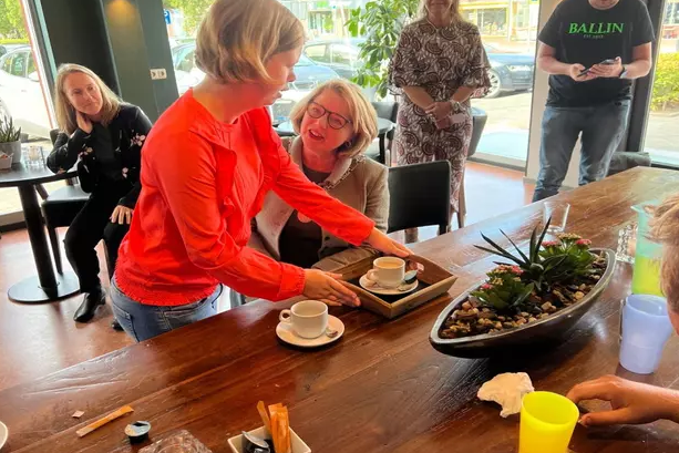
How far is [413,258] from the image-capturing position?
1.53 metres

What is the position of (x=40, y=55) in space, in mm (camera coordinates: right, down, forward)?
(-2368, -1350, 4453)

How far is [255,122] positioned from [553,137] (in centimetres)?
242

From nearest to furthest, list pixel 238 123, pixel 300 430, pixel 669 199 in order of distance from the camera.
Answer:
pixel 669 199 < pixel 300 430 < pixel 238 123

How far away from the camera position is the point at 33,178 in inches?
115

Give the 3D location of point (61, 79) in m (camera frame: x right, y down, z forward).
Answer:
(-1.40, -0.74, 2.83)

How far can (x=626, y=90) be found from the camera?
3.22 meters

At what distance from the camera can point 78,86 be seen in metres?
2.81

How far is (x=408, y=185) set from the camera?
229cm

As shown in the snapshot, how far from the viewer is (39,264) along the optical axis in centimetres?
329

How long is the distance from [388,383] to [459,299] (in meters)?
0.26

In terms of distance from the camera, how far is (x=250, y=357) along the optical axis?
118cm

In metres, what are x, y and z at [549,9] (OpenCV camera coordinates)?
(1.63, -1.68, 4.34)

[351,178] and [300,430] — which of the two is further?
[351,178]

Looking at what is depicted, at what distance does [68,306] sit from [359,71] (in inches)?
140

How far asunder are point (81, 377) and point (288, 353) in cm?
42

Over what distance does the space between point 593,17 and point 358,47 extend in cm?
321

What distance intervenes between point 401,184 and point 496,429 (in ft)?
4.63

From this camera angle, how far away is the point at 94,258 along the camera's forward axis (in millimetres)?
3106

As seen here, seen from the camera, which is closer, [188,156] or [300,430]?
[300,430]

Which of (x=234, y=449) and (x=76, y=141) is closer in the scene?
(x=234, y=449)

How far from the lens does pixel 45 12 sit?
4.14 metres

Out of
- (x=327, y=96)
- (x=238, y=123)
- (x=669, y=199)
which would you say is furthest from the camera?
(x=327, y=96)
